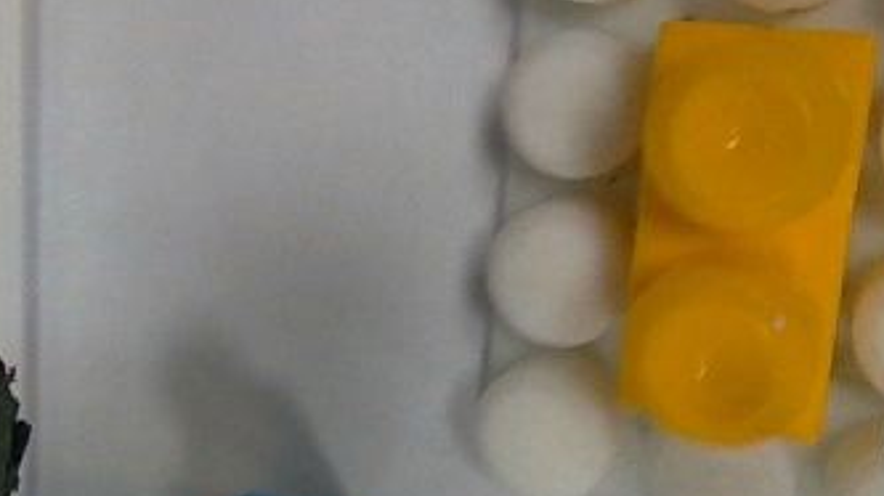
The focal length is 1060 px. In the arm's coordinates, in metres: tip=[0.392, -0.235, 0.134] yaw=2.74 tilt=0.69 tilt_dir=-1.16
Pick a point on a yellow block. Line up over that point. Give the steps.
Yellow block: at (755, 110)
Going straight down, the gripper lands at: (646, 300)
Offset right in the image ≈ 0.015 m
Offset up in the image ≈ 0.029 m
Image right, in the arm's axes = (cos(yaw), sin(yaw)) = (cos(2.74), sin(2.74)) = (-0.920, 0.391)
Image up, in the arm's axes = (-sin(yaw), cos(yaw)) = (-0.391, -0.920)
Move = offset right × image right + offset up × image up = 0.015 × (-0.920, 0.391) + 0.029 × (-0.391, -0.920) = (-0.025, -0.021) m
Goal = tip + move = (0.392, -0.235) + (-0.025, -0.021) = (0.367, -0.256) m
Length of the move = √((-0.025)² + (-0.021)²) = 0.033 m
Lined up already (within 0.02 m)? 0.033 ≥ 0.02, so no
